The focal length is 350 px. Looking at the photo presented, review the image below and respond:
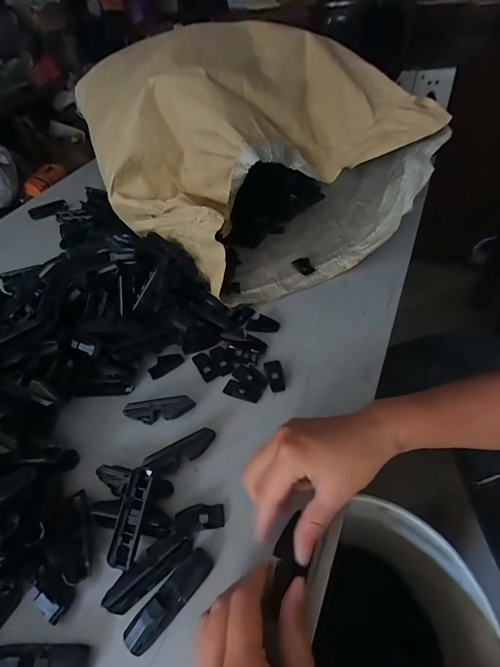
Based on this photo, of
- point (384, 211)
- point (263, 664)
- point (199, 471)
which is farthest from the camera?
point (384, 211)

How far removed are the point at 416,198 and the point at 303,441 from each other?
35.9cm

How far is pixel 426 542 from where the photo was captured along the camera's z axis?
1.504ft

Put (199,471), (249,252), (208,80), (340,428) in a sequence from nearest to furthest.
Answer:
(340,428), (199,471), (208,80), (249,252)

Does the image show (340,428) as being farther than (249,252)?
No

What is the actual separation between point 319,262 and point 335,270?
0.091 feet

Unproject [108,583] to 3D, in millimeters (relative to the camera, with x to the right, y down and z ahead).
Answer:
(-113, 201, 277)

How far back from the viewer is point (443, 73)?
0.795m

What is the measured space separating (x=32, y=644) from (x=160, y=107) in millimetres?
538

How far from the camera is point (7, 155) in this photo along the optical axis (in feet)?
5.220

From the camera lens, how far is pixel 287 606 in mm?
227

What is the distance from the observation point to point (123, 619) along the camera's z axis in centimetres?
25.9

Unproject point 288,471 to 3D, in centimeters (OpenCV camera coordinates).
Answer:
(2.8, 10.0, 25.0)

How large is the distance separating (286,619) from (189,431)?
6.95 inches

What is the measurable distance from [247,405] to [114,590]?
18.4cm

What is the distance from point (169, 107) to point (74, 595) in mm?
495

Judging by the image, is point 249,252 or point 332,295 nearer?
point 332,295

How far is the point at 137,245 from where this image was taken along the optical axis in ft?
1.598

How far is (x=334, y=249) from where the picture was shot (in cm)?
51.4

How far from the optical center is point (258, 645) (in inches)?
7.75

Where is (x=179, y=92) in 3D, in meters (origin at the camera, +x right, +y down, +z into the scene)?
(-0.080, -0.274, 0.392)

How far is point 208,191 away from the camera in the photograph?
1.546ft

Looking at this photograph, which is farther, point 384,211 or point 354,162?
point 384,211
